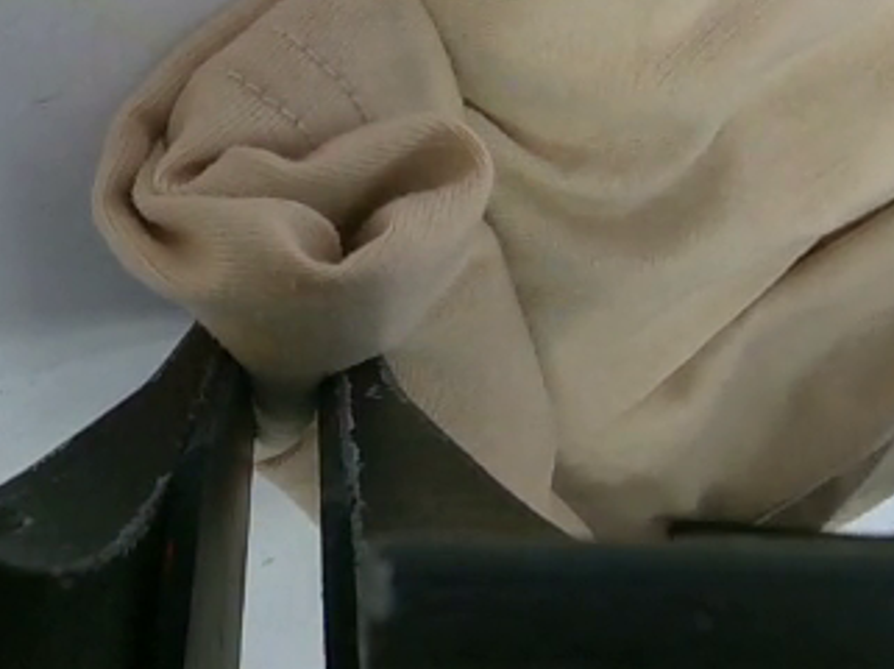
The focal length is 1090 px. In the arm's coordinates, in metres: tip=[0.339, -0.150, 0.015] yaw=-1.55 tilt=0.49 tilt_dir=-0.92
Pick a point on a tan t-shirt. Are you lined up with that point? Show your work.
Tan t-shirt: at (786, 76)
Where the gripper would land: (280, 303)
Offset right in the image ~ 0.081 m
Offset up in the image ~ 0.020 m
Image right, in the arm's axes = (cos(yaw), sin(yaw)) = (cos(-1.55), sin(-1.55)) = (0.021, -1.000)
Image up, in the arm's axes = (-sin(yaw), cos(yaw)) = (1.000, 0.021)
Move = offset right * image right + offset up * image up = 0.081 * (0.021, -1.000) + 0.020 * (1.000, 0.021) = (0.022, -0.081) m
Goal = tip + move = (0.339, -0.150) + (0.022, -0.081) = (0.361, -0.231) m
Length of the move = sqrt(0.022**2 + (-0.081)**2) = 0.084 m
Lined up (within 0.02 m)? 0.084 >= 0.02, so no
